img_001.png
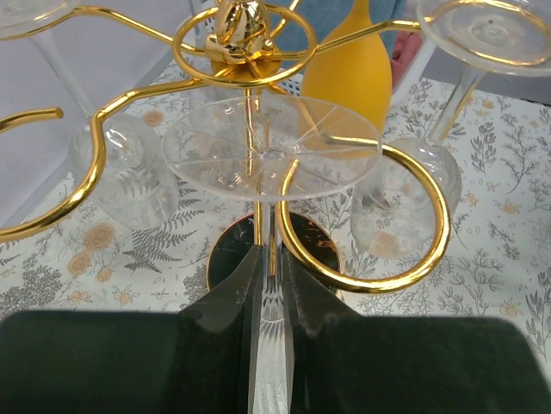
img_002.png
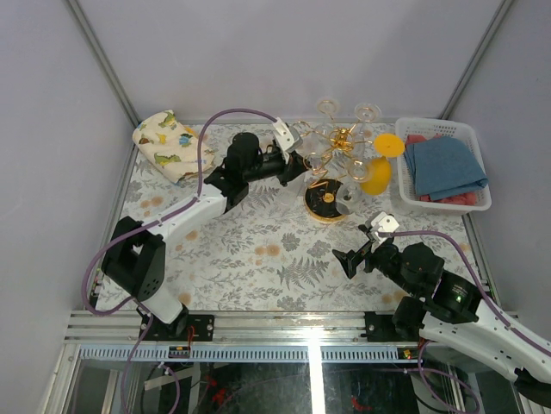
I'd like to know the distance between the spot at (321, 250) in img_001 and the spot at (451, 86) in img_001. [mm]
It comes to 388 mm.

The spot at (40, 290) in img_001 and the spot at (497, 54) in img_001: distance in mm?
I get 488 mm.

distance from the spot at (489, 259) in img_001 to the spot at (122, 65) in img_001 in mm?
Estimated: 636 mm.

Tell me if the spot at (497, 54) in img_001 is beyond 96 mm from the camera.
yes

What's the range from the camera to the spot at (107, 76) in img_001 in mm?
It's 555 mm away.

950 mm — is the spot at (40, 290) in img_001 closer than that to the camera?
yes

